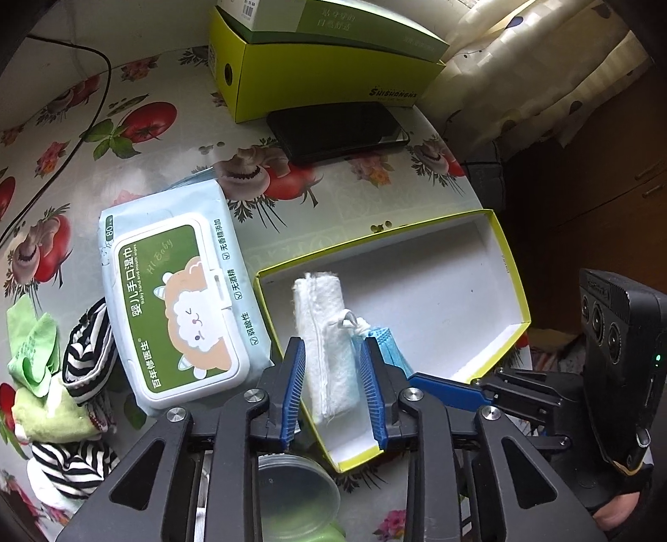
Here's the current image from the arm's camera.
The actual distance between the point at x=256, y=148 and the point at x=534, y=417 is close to 315 mm.
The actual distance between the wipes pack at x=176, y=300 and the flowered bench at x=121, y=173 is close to 174 mm.
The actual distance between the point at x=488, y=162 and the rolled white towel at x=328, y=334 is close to 702 mm.
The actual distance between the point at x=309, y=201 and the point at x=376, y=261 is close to 81 mm.
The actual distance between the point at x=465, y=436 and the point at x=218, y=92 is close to 358 mm.
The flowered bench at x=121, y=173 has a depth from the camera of 172 mm.
